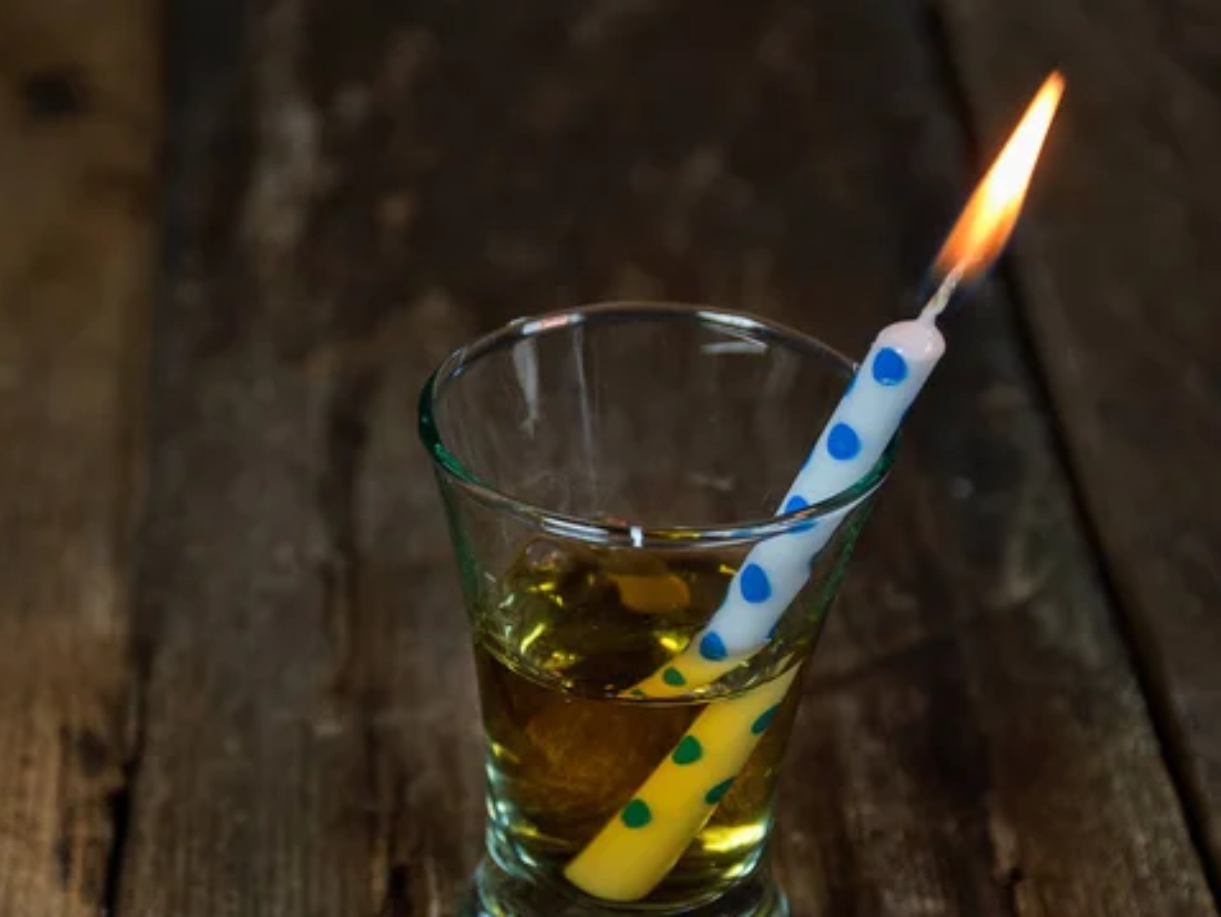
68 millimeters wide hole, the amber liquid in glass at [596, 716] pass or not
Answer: yes
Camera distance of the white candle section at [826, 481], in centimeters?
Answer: about 31.6 centimeters
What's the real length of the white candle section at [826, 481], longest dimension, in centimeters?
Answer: about 3.8 centimeters
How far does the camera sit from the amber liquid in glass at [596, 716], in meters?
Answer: about 0.331 meters
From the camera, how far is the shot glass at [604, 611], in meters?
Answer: about 0.342 meters
